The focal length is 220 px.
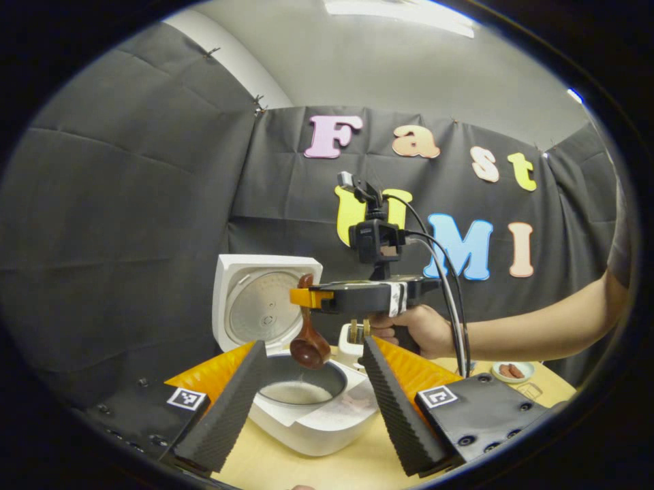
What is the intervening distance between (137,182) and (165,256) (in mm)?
342

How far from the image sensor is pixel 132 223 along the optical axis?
0.513 m

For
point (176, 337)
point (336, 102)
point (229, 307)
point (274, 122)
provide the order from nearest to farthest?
point (229, 307) < point (176, 337) < point (274, 122) < point (336, 102)

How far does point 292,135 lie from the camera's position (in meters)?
1.098

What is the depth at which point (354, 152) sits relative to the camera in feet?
3.433

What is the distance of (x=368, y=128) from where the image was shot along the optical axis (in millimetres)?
1048

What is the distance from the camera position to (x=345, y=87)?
1.891 meters

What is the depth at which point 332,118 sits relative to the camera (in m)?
1.084

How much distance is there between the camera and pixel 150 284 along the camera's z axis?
23.37 inches

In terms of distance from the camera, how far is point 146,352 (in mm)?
514

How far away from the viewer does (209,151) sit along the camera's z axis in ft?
2.701

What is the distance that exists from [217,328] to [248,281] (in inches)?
5.03

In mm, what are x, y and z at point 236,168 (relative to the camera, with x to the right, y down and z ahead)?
(-480, -475, 1036)

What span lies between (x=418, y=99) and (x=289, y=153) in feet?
6.151

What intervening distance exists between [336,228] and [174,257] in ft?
2.368

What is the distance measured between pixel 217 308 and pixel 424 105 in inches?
107.31

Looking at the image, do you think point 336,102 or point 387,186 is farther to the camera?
point 336,102

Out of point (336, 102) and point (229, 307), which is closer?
point (229, 307)

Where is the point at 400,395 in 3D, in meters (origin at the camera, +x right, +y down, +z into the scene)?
(0.035, 0.076, 0.071)

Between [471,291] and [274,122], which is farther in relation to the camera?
[274,122]

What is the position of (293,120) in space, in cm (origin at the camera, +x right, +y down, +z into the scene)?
(-18.6, -86.2, 111.3)

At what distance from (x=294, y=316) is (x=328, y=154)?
0.933 metres

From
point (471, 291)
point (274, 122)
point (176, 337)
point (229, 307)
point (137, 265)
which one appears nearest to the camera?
point (229, 307)
